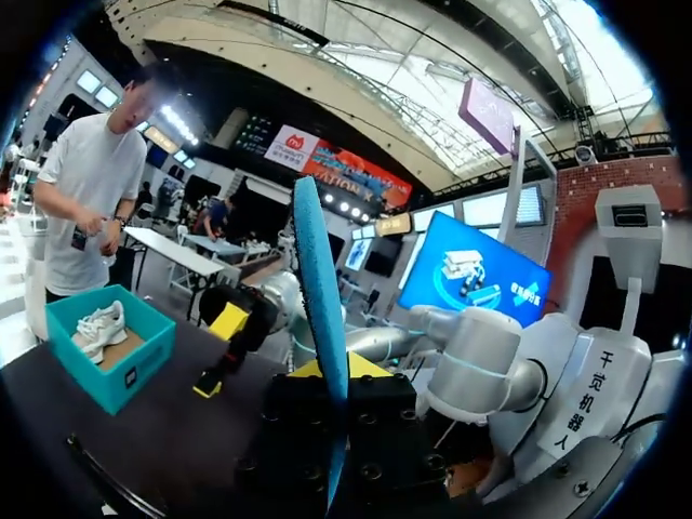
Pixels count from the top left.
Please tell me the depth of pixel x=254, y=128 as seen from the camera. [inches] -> I'd estimate 207.8 inches.
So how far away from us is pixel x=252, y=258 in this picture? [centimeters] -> Somewhere near 459.5 centimeters.
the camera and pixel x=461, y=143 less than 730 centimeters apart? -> yes
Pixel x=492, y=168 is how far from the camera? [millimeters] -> Depth: 3915 millimeters.
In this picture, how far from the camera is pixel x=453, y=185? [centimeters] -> About 534.1 centimeters from the camera.
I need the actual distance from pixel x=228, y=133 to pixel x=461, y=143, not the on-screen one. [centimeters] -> 603.6 centimeters
